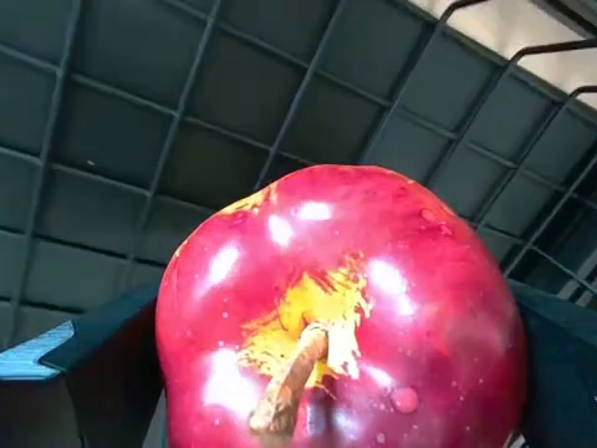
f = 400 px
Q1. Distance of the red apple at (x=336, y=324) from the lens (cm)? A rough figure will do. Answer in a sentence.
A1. The distance from the camera to the red apple at (x=336, y=324) is 7 centimetres.

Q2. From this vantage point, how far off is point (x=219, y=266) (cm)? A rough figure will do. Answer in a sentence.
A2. The camera sees point (x=219, y=266) at a depth of 7 centimetres.

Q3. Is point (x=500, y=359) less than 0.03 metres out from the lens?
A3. No

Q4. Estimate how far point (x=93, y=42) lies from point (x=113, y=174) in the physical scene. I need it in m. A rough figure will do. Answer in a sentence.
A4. A string stretched from point (x=113, y=174) to point (x=93, y=42) would measure 0.03 metres.

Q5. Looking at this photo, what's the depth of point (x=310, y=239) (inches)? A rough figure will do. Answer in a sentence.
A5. Point (x=310, y=239) sits 3 inches from the camera.

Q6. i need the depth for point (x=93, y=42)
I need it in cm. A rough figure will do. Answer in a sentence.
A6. In this image, the depth of point (x=93, y=42) is roughly 10 centimetres.

